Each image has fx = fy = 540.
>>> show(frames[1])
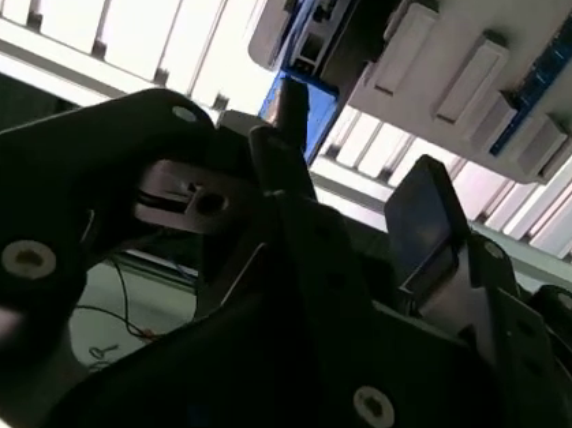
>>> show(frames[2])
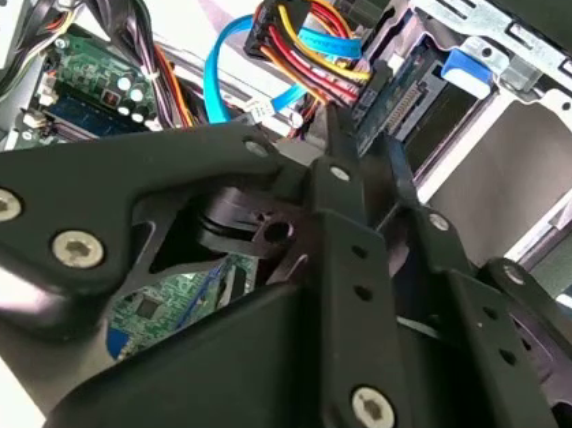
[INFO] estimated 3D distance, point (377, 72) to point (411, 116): 2 cm
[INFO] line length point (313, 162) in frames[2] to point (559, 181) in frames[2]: 13 cm
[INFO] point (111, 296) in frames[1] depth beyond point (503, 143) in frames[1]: 107 cm
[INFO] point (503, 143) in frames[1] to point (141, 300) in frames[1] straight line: 119 cm
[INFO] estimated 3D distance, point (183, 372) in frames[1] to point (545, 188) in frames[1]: 35 cm
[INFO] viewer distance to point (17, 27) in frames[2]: 17 cm
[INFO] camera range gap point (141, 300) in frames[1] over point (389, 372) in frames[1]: 129 cm
